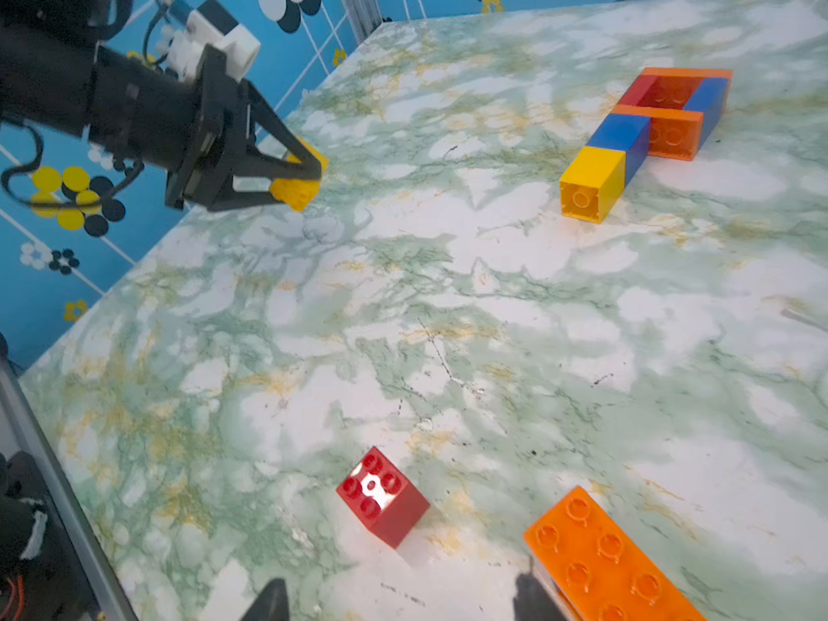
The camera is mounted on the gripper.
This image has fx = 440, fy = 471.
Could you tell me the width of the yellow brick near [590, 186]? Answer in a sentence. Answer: The estimated width of the yellow brick near [590, 186] is 50 mm.
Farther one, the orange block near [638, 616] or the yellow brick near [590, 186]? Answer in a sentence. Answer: Of the orange block near [638, 616] and the yellow brick near [590, 186], the more distant from the viewpoint is the yellow brick.
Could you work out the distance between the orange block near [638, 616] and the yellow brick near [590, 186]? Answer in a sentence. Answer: The direct distance between the orange block near [638, 616] and the yellow brick near [590, 186] works out to 260 mm.
